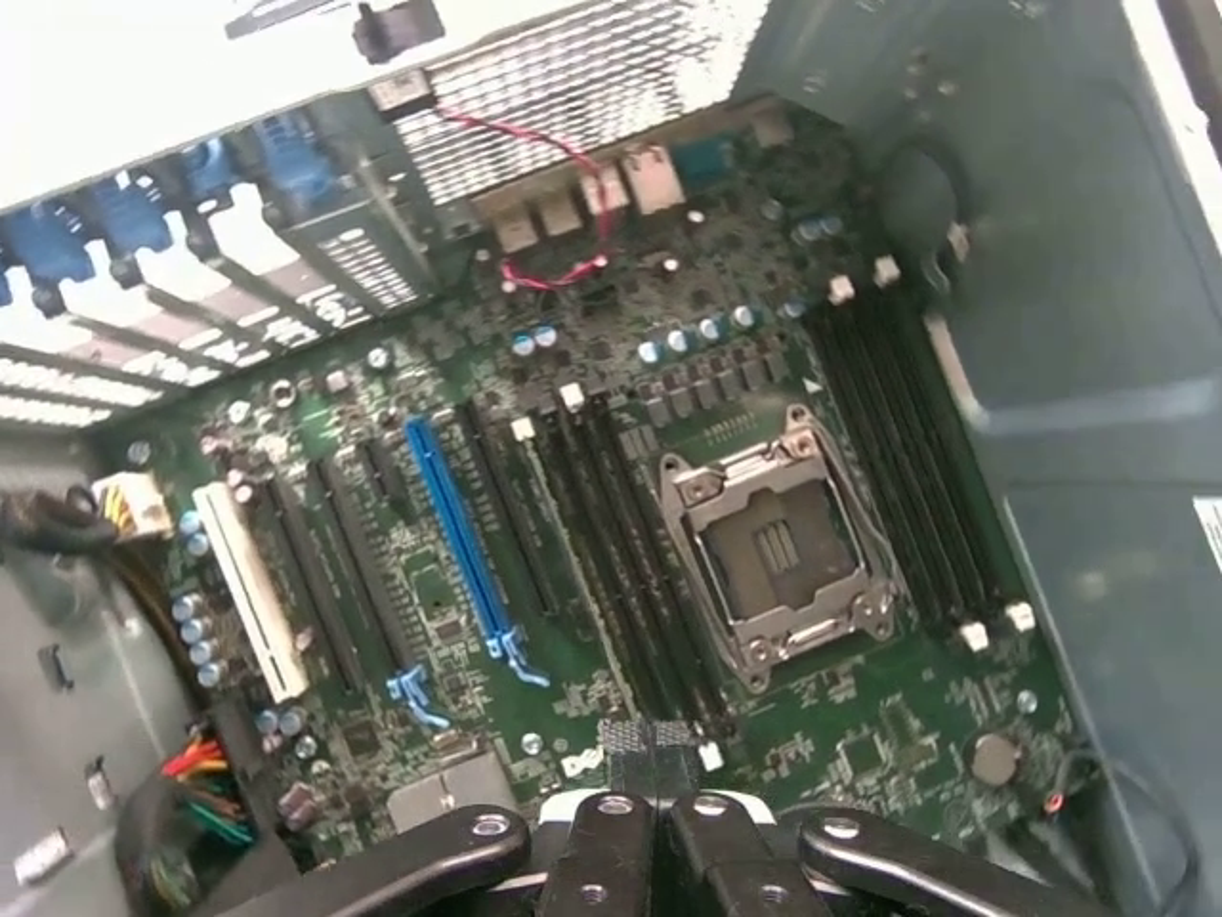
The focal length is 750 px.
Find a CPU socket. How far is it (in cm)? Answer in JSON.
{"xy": [778, 539], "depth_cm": 30.8}
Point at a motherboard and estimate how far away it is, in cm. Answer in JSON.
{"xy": [503, 520], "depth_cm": 29.4}
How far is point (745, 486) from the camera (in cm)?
30.0
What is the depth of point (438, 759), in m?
0.299
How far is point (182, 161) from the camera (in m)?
0.180
